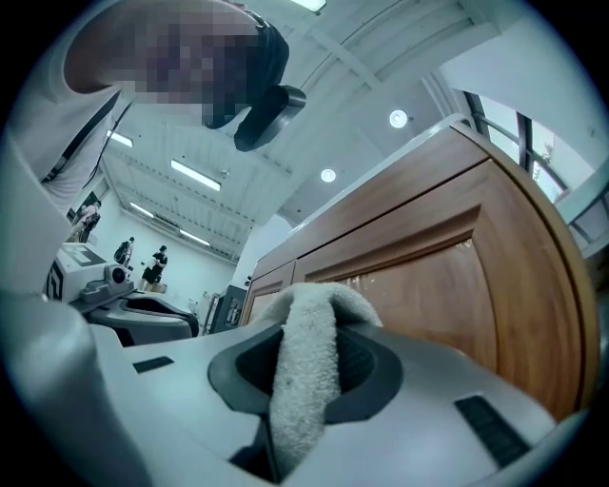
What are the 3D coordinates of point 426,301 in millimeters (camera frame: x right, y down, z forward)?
(86, 41, 82)

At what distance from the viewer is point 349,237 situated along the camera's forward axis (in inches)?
6.73

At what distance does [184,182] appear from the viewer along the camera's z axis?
291.6 cm

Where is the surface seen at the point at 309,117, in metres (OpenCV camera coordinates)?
(0.037, -1.815, 1.658)

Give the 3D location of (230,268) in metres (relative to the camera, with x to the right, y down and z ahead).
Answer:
(-3.476, 1.095, 6.067)

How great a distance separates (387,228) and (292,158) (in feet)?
8.657

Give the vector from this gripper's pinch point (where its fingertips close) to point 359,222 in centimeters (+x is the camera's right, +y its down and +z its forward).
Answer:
(7.1, -8.1, 6.2)

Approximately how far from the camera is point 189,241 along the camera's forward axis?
5160 mm

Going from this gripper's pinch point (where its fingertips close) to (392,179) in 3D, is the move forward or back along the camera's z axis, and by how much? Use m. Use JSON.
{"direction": "forward", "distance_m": 0.043}

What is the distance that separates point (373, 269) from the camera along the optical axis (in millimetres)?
132

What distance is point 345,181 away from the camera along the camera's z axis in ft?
17.641

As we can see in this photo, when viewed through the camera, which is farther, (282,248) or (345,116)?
(345,116)

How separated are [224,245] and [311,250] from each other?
6.170m

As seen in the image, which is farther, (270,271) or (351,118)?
(351,118)

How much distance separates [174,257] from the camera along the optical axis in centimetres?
484.8

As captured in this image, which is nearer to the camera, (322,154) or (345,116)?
(345,116)

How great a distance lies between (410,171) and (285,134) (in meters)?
2.485

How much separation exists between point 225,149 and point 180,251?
5.281 m

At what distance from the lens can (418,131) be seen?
121.16 inches

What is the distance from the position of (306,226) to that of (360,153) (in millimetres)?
5427

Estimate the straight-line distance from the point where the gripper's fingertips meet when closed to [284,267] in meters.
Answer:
0.186

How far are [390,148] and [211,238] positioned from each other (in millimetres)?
7211

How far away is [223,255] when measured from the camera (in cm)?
591.9

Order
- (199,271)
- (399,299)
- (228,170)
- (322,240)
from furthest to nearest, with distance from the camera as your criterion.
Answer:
(199,271) > (228,170) > (322,240) > (399,299)

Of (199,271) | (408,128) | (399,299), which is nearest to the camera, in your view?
(399,299)

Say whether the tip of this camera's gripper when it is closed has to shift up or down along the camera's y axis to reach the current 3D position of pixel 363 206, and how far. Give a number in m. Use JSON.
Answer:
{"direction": "up", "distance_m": 0.102}

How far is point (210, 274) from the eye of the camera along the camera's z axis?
5.505 m
